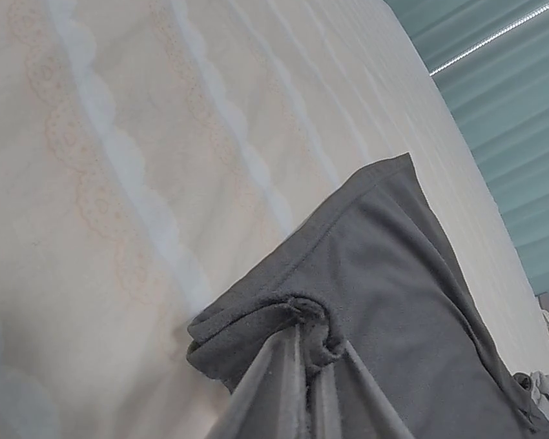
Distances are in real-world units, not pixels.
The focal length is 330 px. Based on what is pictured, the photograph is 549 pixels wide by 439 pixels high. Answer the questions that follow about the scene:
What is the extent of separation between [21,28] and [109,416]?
148 millimetres

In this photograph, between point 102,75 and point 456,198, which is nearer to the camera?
point 102,75

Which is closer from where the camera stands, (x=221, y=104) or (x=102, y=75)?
(x=102, y=75)

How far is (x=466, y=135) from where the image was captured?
4.578 ft

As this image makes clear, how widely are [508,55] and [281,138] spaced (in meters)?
1.53

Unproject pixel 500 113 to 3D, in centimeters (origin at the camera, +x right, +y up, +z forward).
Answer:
(103.4, 46.2, 126.8)

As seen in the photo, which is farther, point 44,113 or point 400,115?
point 400,115

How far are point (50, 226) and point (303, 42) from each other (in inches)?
11.26

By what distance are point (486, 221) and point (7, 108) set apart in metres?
0.92

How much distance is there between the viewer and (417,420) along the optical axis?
0.696 feet

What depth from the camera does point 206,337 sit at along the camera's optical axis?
0.12 metres

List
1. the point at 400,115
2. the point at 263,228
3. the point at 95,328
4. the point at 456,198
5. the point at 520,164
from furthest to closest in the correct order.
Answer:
the point at 520,164 > the point at 456,198 > the point at 400,115 > the point at 263,228 > the point at 95,328

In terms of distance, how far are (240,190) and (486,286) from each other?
0.51 meters

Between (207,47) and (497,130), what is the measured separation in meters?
1.58

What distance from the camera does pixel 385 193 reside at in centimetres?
29.3

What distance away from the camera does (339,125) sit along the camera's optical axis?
11.36 inches

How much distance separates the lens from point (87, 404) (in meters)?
0.09

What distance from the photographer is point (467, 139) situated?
1.40 meters

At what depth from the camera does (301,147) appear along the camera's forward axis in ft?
0.76

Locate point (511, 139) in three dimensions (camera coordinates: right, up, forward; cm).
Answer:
(109.5, 34.4, 128.4)

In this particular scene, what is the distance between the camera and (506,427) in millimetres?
352

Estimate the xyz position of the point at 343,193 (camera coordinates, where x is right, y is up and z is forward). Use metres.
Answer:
(0.051, 0.019, 0.244)

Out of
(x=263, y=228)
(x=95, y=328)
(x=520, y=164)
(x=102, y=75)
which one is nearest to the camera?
(x=95, y=328)
